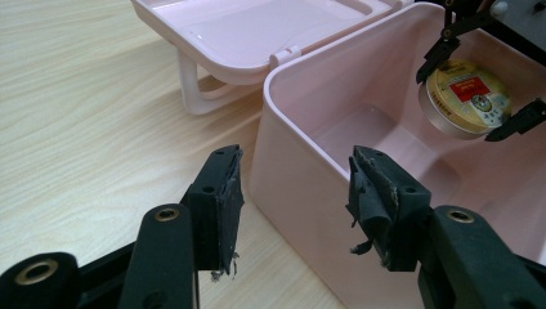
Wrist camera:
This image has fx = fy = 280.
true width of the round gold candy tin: 64 mm.
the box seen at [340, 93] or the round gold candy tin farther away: The box.
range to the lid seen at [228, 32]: 238 mm.
